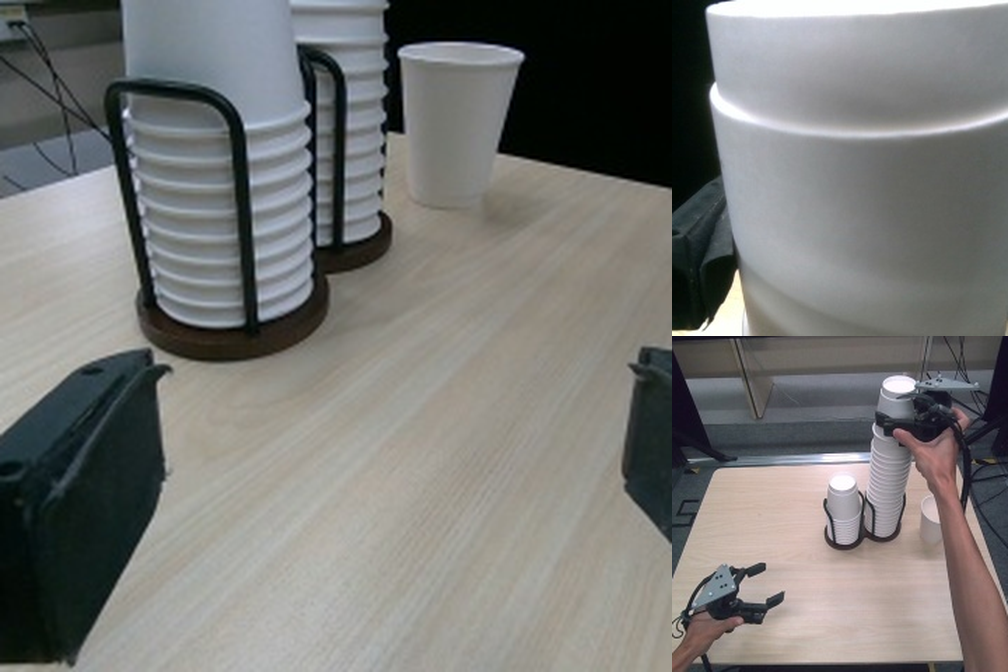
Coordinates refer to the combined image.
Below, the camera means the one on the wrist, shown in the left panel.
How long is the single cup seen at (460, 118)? I make the single cup seen at (460, 118) about 4.8 inches.
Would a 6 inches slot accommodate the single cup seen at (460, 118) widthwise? Yes
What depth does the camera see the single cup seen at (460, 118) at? 16.4 inches or so.
